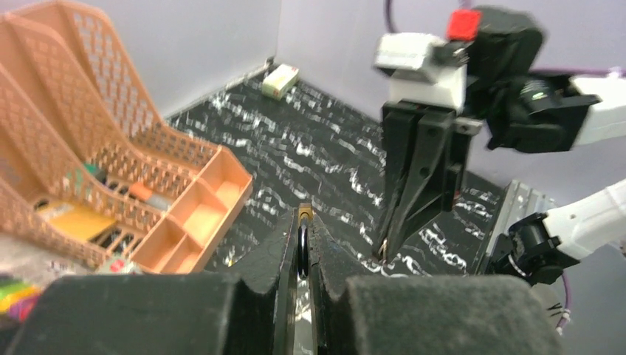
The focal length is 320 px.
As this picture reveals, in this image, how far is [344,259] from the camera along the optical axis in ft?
0.290

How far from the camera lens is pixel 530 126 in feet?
0.968

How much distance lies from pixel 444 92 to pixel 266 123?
571 mm

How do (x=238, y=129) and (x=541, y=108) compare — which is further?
(x=238, y=129)

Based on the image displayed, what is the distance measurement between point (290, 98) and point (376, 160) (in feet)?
0.953

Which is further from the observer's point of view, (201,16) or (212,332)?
(201,16)

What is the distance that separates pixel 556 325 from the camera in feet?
1.745

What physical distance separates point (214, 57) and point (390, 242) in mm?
708

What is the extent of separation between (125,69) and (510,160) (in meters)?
0.813

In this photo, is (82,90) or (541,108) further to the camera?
(82,90)

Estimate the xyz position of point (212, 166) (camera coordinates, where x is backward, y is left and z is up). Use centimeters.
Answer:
(-55.3, 16.3, 2.5)

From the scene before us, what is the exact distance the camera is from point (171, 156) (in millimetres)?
626

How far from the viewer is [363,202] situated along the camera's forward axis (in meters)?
0.651

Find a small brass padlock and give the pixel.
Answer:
(304, 214)

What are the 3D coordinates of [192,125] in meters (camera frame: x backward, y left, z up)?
(-0.727, 0.262, 0.126)

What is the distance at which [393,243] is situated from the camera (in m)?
0.262

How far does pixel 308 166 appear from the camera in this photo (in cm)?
69.4

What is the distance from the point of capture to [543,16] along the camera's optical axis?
570mm
